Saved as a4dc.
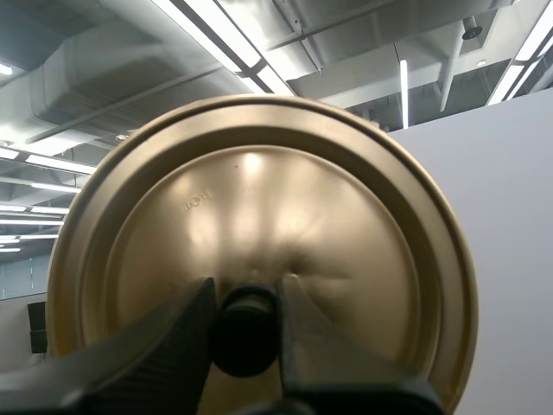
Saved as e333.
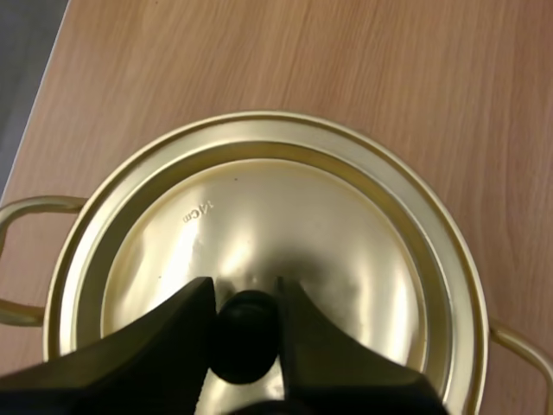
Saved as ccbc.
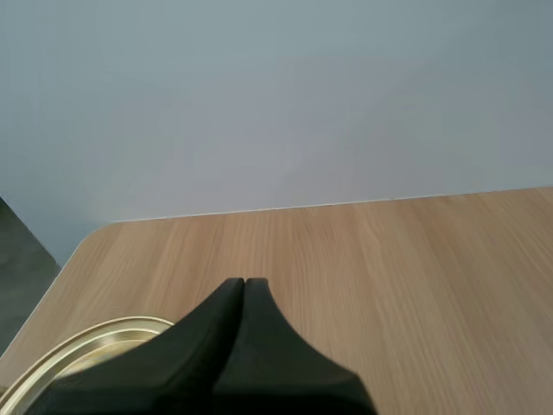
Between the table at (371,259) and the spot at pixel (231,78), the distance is 28cm.
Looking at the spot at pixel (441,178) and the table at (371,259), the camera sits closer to the table at (371,259).
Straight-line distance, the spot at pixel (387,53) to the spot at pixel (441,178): 20cm.
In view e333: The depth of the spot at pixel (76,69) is 22cm.
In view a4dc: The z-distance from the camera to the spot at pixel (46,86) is 265cm.
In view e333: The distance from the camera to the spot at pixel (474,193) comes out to 19cm.
